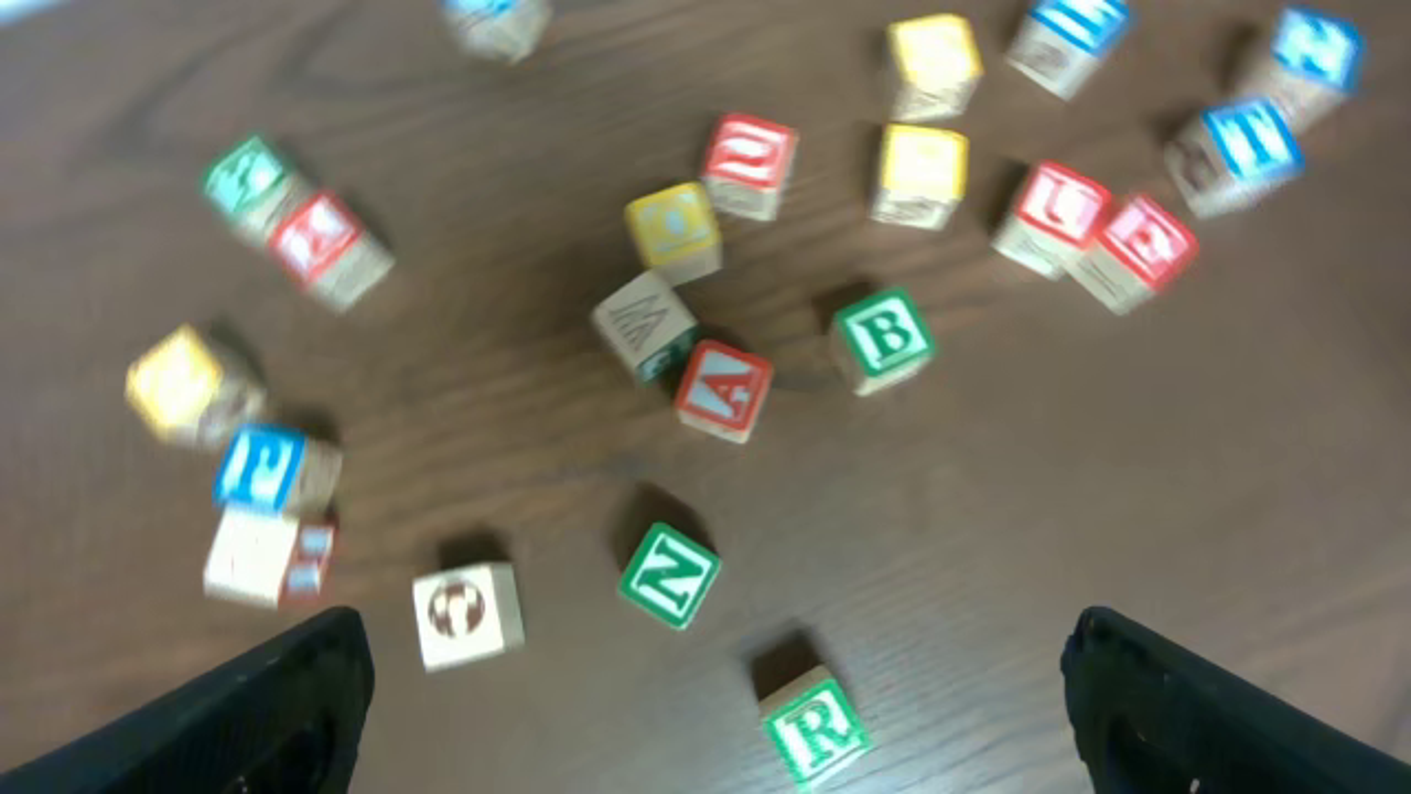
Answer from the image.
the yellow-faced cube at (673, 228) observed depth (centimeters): 29.1
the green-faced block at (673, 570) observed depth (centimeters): 26.2
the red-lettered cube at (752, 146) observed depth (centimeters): 29.9
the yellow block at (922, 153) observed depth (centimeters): 29.5
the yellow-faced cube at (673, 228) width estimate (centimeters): 3.3
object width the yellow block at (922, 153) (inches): 1.3
